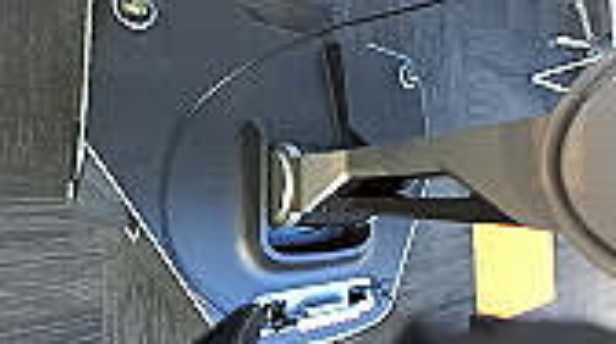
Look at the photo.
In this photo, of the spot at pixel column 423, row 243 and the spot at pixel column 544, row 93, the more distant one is the spot at pixel column 544, row 93.
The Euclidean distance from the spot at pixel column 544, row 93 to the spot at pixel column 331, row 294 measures 177.7 cm.
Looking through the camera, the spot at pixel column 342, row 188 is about 40.7 cm away.
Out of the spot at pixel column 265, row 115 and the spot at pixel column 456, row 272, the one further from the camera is the spot at pixel column 456, row 272.
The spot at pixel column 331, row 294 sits 55.8 cm from the camera.
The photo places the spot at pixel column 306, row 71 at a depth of 66.2 cm.
